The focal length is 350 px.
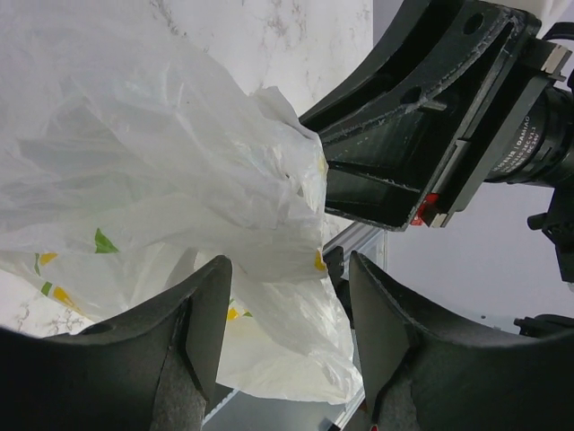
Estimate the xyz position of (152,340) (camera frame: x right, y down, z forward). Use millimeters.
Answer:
(-27, 24, 67)

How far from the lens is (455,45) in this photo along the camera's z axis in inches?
5.37

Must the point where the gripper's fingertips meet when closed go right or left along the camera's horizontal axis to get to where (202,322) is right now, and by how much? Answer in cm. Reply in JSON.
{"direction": "left", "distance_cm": 2.4}

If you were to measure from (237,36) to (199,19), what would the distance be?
54 millimetres

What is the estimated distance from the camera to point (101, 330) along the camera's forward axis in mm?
70

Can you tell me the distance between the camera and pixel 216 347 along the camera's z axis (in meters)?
0.120

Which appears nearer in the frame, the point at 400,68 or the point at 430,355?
the point at 430,355

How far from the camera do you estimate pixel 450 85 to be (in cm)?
14.7

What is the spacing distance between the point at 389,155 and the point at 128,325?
132mm

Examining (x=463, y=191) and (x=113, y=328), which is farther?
(x=463, y=191)

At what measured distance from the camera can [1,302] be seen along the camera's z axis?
0.960 feet

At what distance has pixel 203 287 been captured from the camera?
0.105 meters

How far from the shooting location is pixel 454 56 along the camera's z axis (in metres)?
0.135

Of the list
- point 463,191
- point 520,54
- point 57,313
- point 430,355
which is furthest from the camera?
point 57,313

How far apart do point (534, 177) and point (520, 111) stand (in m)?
0.067

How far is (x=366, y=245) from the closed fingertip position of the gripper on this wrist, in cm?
68.3

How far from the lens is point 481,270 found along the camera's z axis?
0.732m

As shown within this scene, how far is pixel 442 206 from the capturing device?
17.0 centimetres

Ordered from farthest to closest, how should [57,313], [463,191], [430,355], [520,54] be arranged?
[57,313] > [463,191] > [520,54] > [430,355]

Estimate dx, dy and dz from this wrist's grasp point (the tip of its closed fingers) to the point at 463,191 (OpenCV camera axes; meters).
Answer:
(0.082, -0.030, 0.014)

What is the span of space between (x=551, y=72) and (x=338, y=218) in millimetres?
562

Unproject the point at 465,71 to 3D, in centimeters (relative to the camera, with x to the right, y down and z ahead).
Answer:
(6.6, -5.6, 13.3)

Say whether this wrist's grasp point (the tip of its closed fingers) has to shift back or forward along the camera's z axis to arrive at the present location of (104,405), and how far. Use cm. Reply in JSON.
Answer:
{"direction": "back", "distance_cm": 9.3}

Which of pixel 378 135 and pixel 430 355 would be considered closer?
pixel 430 355

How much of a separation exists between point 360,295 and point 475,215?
681 millimetres

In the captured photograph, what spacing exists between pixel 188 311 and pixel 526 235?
2.388 feet

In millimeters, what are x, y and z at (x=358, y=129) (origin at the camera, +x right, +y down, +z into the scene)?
(28, -37, 150)
